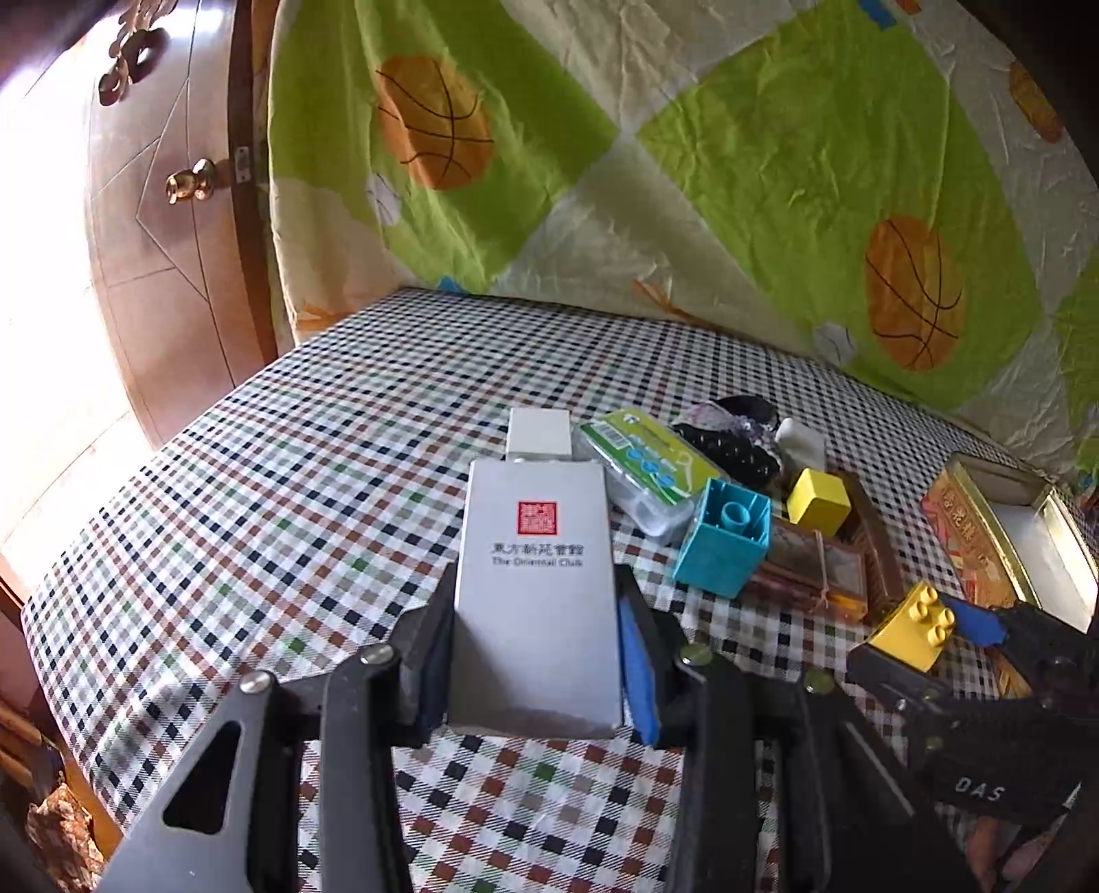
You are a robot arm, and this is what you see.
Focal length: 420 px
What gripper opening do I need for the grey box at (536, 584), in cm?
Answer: 3.9
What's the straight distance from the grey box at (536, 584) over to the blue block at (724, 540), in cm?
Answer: 9.1
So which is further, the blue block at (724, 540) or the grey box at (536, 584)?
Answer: blue block
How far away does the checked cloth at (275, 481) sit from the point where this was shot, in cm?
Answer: 21.7
